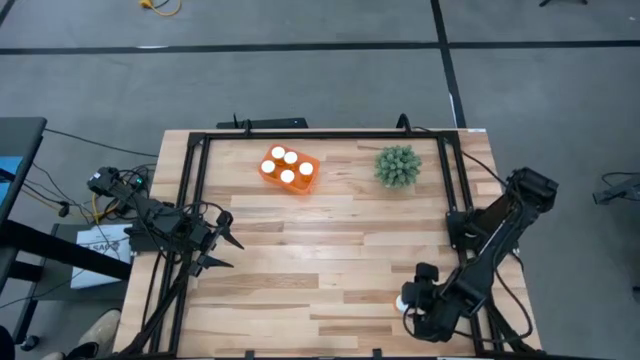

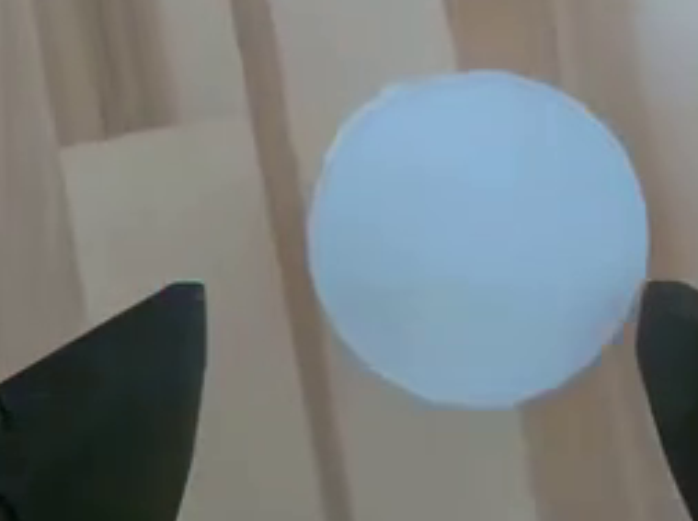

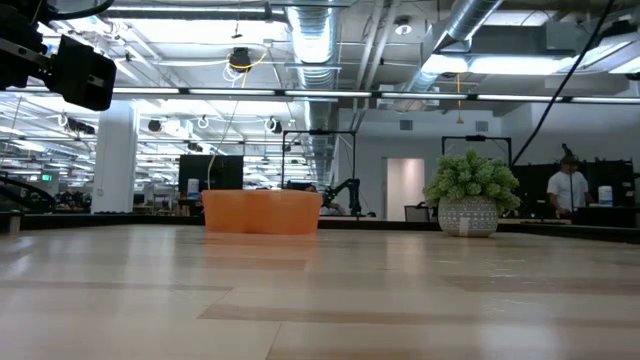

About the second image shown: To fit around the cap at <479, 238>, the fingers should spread 4.5 cm.
